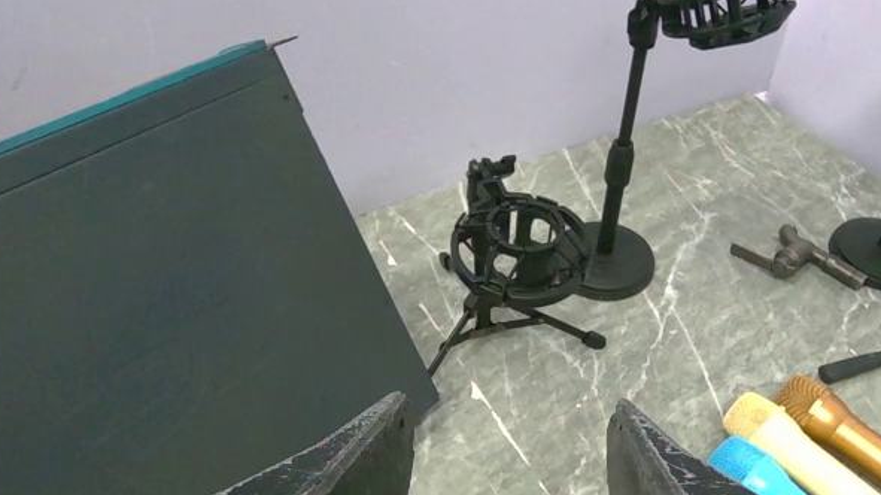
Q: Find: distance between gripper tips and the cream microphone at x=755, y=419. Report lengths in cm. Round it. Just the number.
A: 41
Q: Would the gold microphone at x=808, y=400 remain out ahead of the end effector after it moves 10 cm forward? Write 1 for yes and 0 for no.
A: 1
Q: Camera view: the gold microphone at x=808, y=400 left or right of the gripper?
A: right
